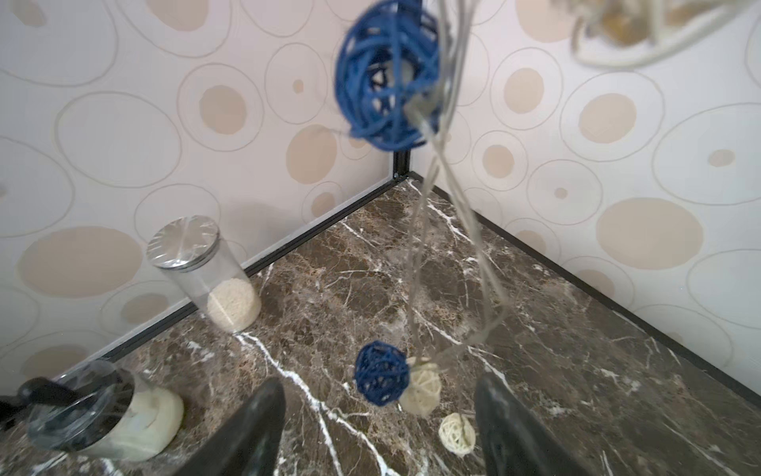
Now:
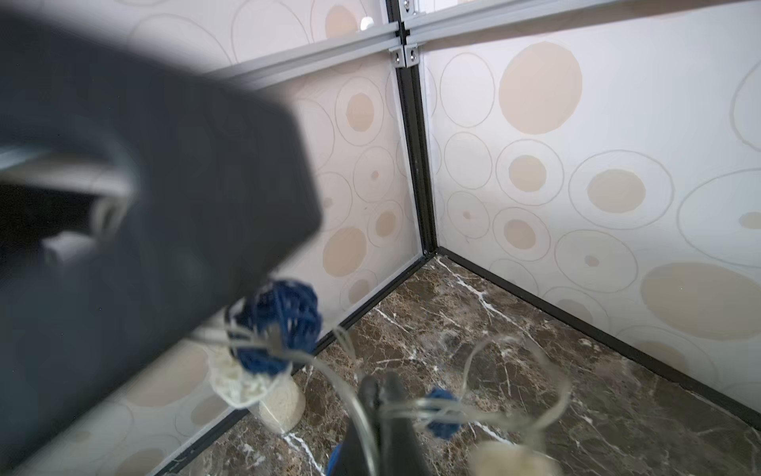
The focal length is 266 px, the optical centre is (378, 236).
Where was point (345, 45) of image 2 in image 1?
out of view
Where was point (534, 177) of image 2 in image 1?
[529, 96]
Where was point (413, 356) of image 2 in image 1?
[378, 268]
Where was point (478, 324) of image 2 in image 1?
[444, 245]
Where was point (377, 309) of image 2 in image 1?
[343, 223]
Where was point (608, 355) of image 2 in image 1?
[555, 279]
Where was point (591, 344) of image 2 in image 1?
[542, 269]
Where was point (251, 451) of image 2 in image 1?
[198, 348]
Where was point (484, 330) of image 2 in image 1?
[449, 250]
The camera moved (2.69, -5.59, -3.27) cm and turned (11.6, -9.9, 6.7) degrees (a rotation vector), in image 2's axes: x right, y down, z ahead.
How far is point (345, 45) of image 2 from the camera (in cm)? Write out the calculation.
Same point in image 1: out of view, so can't triangulate
Depth ≈ 39.1 cm
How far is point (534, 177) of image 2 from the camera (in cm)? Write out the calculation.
Same point in image 1: (529, 96)
Lens distortion: small, but non-square pixels can throw off triangulation
Depth ≈ 41.4 cm
